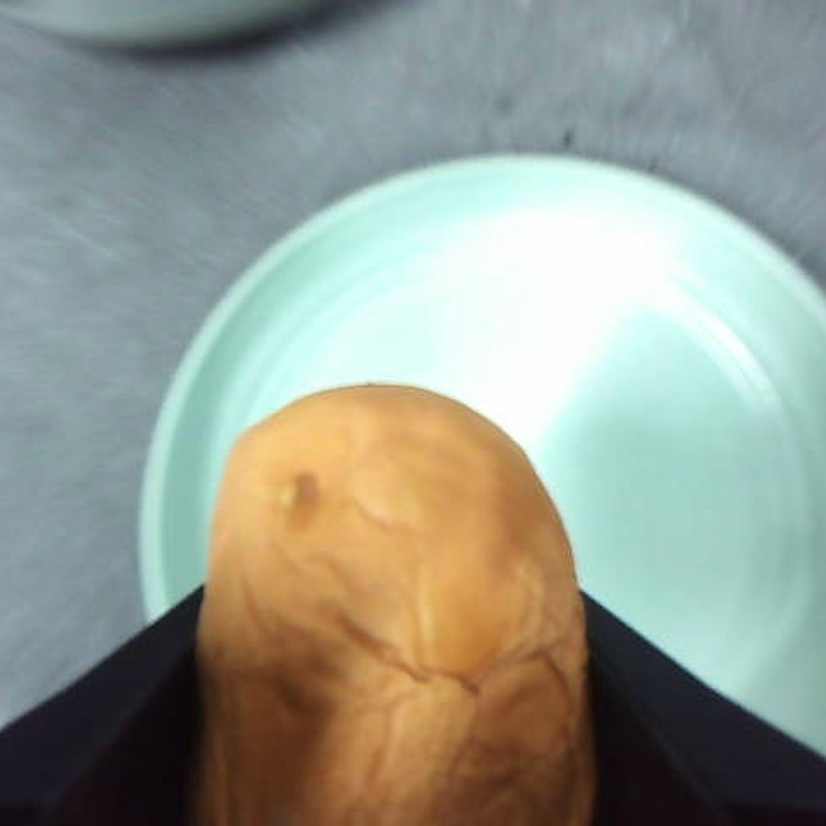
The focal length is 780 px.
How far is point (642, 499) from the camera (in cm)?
21.8
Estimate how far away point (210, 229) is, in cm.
26.8
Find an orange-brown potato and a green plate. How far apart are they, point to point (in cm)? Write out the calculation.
Orange-brown potato: at (393, 649), depth: about 7.9 cm
Green plate: at (699, 408), depth: about 22.1 cm
Gap across the image: about 9.2 cm
Depth gap = 22.1 - 7.9 = 14.2 cm
Straight-line distance = sqrt(gap across the image^2 + depth gap^2) = sqrt(9.2^2 + 14.2^2) = 16.9 cm
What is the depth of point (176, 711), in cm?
8.4
